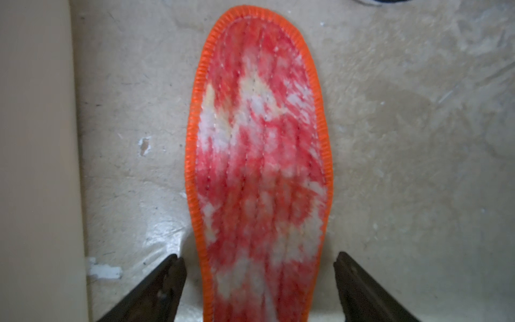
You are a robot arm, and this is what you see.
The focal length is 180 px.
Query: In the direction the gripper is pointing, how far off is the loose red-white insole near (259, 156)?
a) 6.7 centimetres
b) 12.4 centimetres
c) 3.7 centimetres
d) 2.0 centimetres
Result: d) 2.0 centimetres
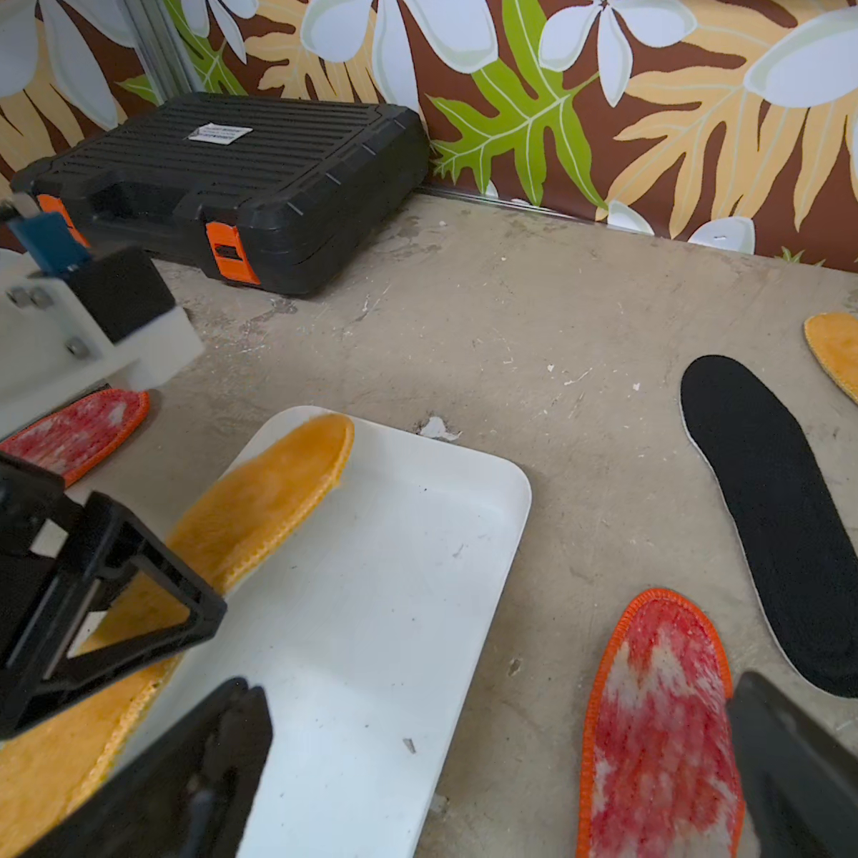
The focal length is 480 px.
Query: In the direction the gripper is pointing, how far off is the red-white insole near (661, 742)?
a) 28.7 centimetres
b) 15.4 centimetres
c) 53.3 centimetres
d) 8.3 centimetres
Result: d) 8.3 centimetres
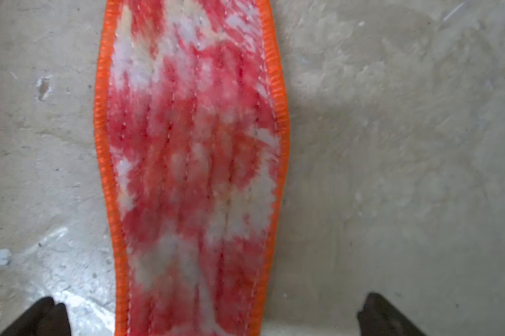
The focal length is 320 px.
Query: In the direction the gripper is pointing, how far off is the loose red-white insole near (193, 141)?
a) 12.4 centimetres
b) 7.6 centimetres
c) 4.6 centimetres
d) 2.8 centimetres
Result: c) 4.6 centimetres
